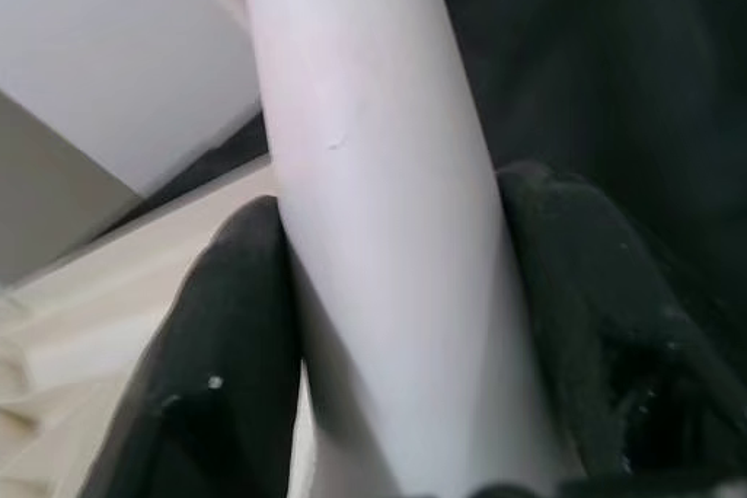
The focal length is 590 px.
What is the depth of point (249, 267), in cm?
7.1
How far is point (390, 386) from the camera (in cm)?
6.9
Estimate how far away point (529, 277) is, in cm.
7.2
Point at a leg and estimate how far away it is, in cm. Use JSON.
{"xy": [363, 190], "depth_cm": 7.5}
